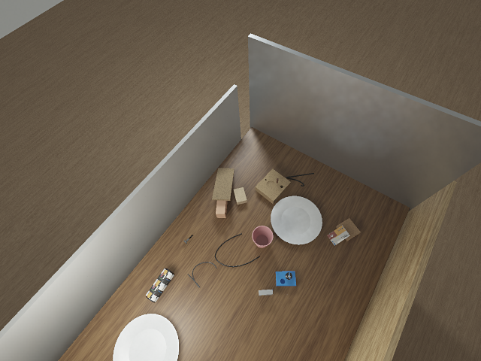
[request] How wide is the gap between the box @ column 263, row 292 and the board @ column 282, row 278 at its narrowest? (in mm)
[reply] 24 millimeters
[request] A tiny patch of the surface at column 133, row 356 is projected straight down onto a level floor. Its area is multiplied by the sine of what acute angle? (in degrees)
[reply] 90°
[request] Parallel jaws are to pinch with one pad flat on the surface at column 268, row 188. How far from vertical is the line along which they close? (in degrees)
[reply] 5°
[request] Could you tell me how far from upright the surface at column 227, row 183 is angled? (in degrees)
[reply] 72°
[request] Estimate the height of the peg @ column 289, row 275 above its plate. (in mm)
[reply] 13 millimeters
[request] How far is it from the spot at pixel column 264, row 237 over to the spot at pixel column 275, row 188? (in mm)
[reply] 245 millimeters
